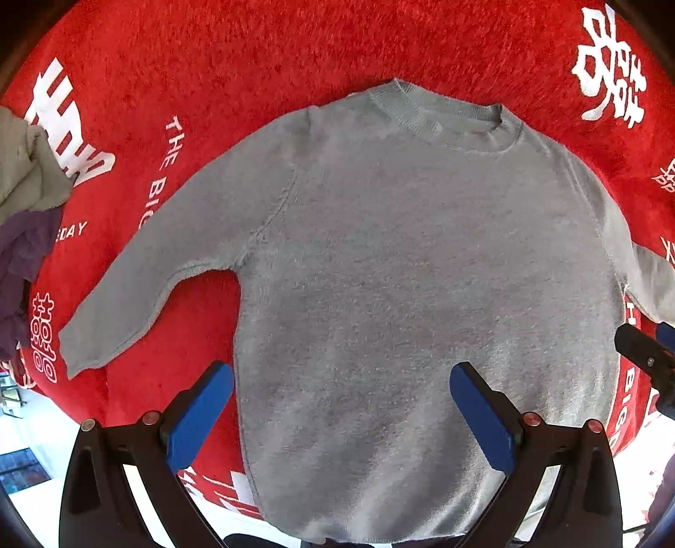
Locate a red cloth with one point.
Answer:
[236, 63]

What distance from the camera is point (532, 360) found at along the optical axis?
0.576ft

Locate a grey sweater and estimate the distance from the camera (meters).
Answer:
(422, 270), 0.198 meters

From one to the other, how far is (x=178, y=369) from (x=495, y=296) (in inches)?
12.22

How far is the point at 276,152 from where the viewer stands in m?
0.225

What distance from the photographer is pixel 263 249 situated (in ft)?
0.678

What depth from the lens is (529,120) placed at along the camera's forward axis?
0.756ft

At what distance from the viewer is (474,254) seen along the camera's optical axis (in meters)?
0.197

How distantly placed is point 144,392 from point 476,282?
1.190 feet

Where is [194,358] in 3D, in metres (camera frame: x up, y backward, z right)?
(-0.075, -0.223, -0.146)

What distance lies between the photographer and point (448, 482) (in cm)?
15.9

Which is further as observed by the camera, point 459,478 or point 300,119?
point 300,119

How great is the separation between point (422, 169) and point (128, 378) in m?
0.401

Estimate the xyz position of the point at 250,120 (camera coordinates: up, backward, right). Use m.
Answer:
(0.208, -0.268, -0.114)

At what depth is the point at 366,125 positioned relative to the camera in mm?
238

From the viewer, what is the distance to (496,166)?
0.216m

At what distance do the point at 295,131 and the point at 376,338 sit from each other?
0.704 ft

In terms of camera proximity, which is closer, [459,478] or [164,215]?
[459,478]
